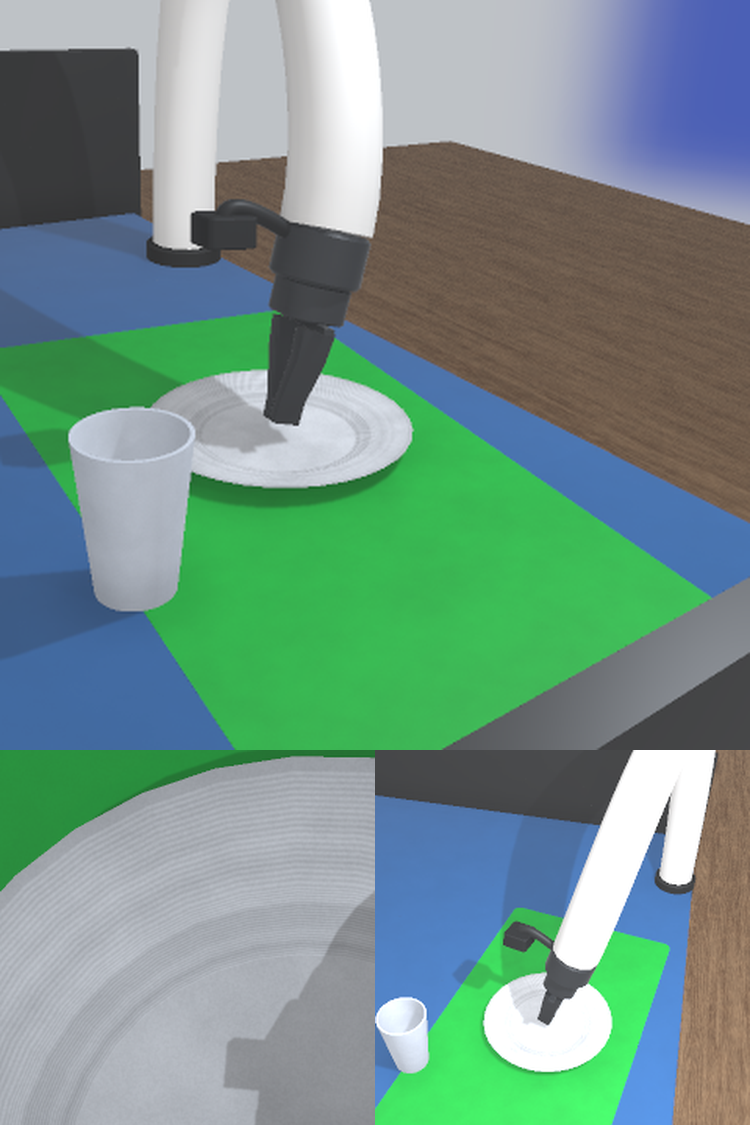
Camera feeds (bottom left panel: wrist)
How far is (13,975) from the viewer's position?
0.533 ft

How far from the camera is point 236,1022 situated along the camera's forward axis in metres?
0.159

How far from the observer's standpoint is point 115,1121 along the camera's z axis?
6.40 inches

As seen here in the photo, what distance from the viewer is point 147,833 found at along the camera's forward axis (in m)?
0.158

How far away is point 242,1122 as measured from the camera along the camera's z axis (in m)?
0.156

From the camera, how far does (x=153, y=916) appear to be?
159 millimetres

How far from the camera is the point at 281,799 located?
152 millimetres

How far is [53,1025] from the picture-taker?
16.2cm

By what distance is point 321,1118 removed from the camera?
6.02 inches
